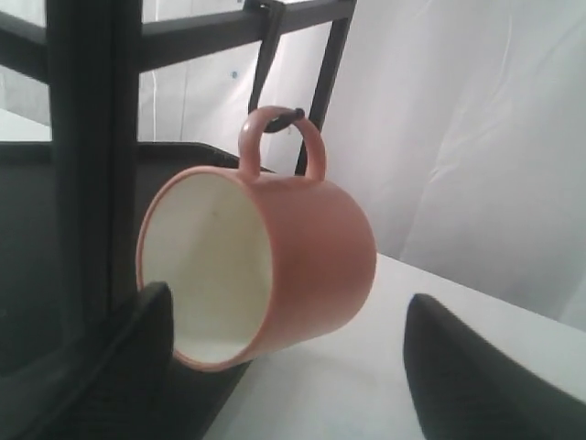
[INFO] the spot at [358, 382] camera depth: 43.0 cm
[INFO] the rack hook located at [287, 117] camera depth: 19.7 cm
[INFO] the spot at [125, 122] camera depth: 11.9 cm
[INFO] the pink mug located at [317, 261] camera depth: 19.1 cm
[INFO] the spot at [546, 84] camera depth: 53.8 cm
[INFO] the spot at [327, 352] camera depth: 45.4 cm
